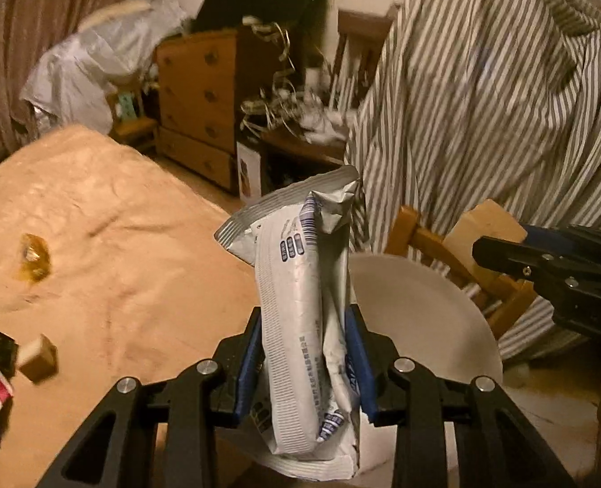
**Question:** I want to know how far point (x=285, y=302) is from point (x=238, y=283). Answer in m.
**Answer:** 0.226 metres.

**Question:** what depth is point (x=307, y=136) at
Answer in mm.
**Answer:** 1013 millimetres.

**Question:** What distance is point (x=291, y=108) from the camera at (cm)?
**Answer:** 109.8 centimetres.

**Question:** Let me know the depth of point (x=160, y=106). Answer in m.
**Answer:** 1.540 metres.

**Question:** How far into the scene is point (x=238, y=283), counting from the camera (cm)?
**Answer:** 31.3 centimetres.

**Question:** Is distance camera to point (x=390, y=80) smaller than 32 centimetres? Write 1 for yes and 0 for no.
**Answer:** 0

